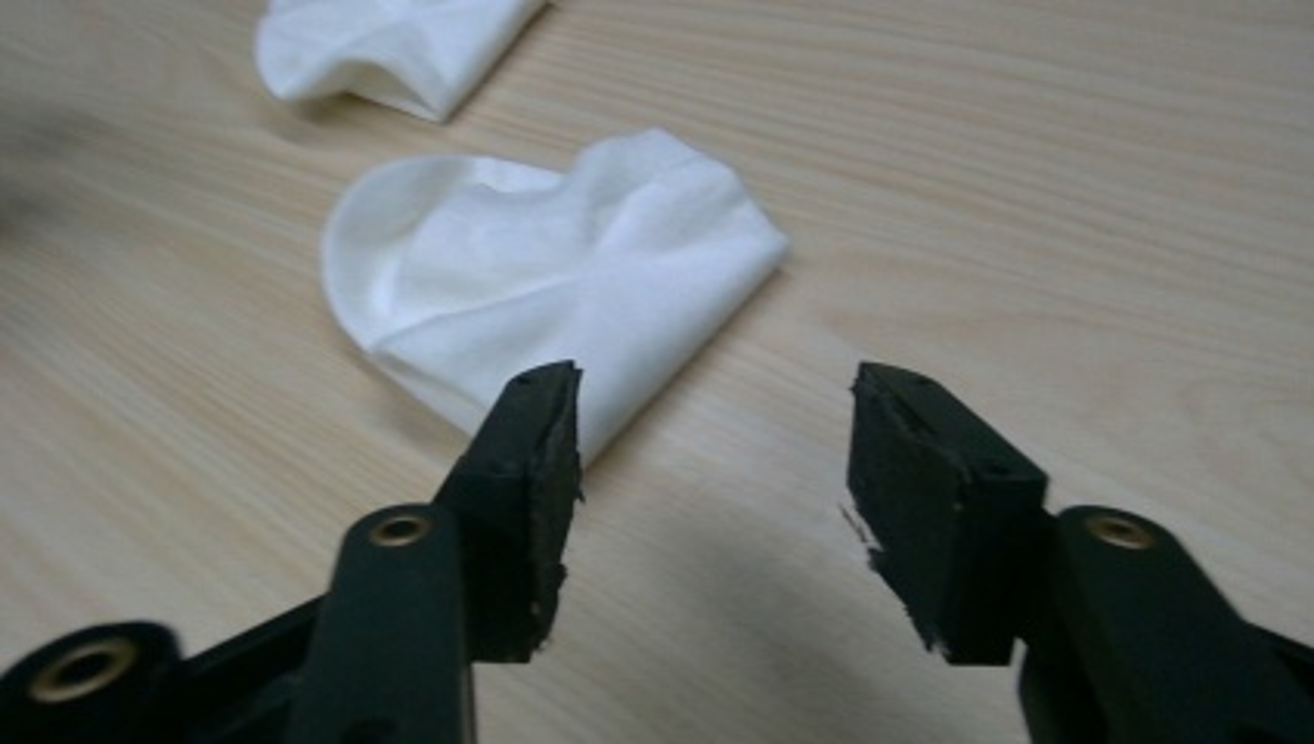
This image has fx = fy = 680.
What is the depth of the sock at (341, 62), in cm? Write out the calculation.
Actual size ≈ 7.6 cm
Endpoints: (258, 62), (494, 62)
Size in pixels = 494 - 258 = 236 px
Distance = focal length · actual size / size in pixels = 680 · 7.6 / 236 = 21.9 cm
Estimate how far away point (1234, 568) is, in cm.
12.2
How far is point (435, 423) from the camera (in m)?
0.157
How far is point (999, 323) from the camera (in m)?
0.157
